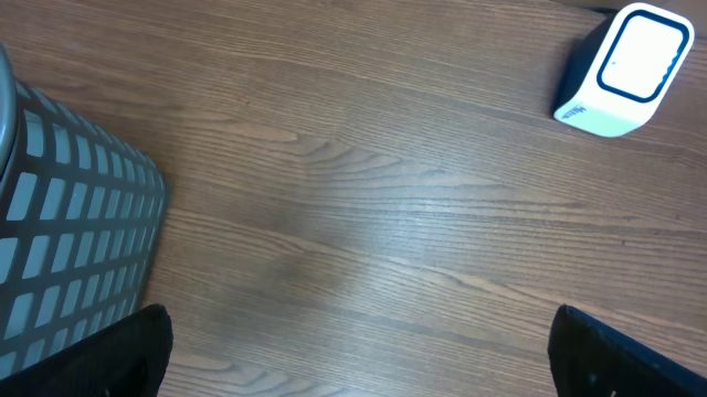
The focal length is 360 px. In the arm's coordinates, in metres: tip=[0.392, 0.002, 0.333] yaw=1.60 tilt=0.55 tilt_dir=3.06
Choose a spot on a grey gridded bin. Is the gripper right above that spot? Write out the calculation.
Grey gridded bin: at (84, 194)
Spot straight below the gripper: (334, 252)
Error right in the picture ≈ -0.176 m
Error up in the picture ≈ 0.048 m
Picture right, in the arm's axes = (cos(yaw), sin(yaw)) = (cos(1.60), sin(1.60)) = (-0.029, 1.000)
Picture up, in the arm's axes = (-sin(yaw), cos(yaw)) = (-1.000, -0.029)
Move = error right × picture right + error up × picture up = -0.176 × (-0.029, 1.000) + 0.048 × (-1.000, -0.029) = (-0.043, -0.177) m
New position = tip + move = (0.392, 0.002) + (-0.043, -0.177) = (0.349, -0.175) m
Length of the move = √((-0.043)² + (-0.177)²) = 0.182 m
Lined up (within 0.02 m)? 0.182 ≥ 0.02, so no
